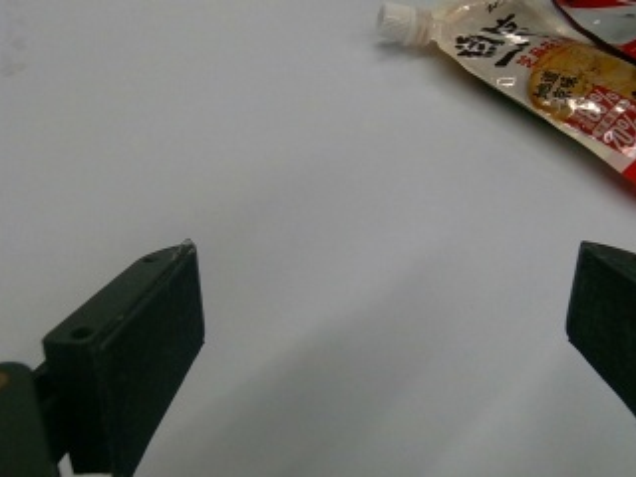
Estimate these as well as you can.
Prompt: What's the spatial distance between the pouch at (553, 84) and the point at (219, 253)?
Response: 168mm.

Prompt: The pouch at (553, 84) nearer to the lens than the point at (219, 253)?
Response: No.

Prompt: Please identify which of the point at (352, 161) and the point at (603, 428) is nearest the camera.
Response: The point at (603, 428).

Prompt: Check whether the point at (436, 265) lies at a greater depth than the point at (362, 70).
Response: No.

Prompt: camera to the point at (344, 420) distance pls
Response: 129mm.

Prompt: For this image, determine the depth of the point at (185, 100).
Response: 213mm.

